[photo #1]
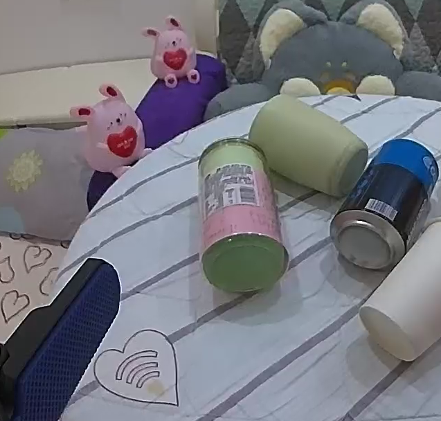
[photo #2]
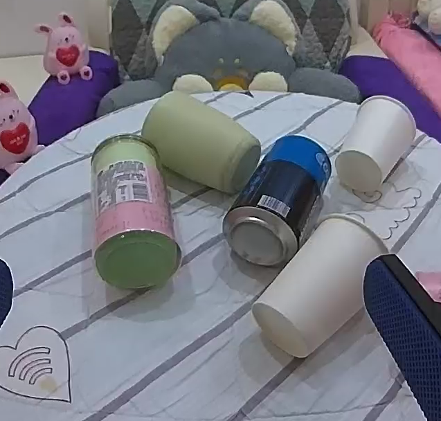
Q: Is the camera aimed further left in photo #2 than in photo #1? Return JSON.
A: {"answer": "no"}
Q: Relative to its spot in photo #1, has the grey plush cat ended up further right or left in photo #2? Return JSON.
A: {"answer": "left"}
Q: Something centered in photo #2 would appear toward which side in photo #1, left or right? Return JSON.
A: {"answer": "right"}
